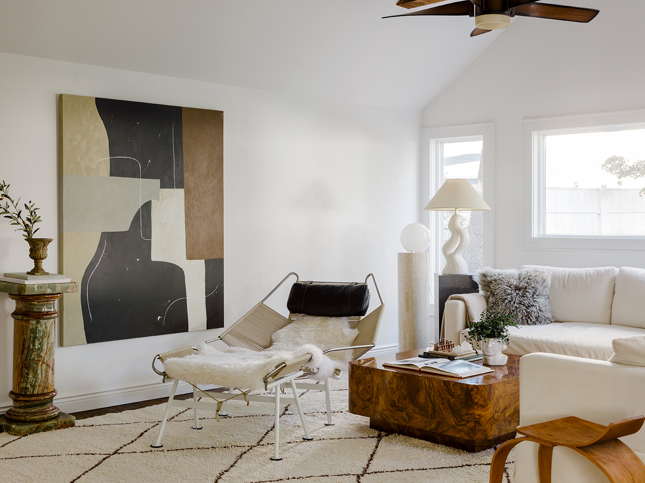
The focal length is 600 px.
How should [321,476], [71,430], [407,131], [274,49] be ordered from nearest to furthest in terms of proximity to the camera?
[321,476], [71,430], [274,49], [407,131]

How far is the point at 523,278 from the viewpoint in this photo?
4274 millimetres

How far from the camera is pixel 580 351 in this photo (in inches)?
140

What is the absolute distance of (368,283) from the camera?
5.37m

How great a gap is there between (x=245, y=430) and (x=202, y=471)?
0.60 meters

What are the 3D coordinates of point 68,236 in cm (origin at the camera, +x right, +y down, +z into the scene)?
(-156, -3, 371)

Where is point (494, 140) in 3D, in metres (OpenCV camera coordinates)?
(1.54, -0.90, 5.30)

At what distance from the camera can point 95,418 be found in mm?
3591

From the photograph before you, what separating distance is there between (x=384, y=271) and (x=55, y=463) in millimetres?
3286

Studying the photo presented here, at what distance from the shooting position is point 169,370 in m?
2.99

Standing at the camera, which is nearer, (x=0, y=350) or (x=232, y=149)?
(x=0, y=350)

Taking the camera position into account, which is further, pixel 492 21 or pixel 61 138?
pixel 61 138

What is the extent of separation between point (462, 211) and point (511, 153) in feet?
2.33

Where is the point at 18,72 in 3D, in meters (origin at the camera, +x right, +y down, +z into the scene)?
(-1.79, -1.00, 3.57)

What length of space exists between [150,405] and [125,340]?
17.8 inches

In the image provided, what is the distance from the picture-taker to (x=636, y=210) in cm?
474

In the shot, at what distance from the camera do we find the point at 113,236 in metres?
3.89

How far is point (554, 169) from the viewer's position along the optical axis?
512cm

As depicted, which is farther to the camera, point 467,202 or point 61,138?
point 467,202

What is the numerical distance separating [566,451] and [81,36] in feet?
11.1

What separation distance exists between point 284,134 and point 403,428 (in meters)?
2.59

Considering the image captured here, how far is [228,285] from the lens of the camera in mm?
4468

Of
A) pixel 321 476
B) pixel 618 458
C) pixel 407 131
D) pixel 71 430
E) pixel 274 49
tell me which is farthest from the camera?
pixel 407 131
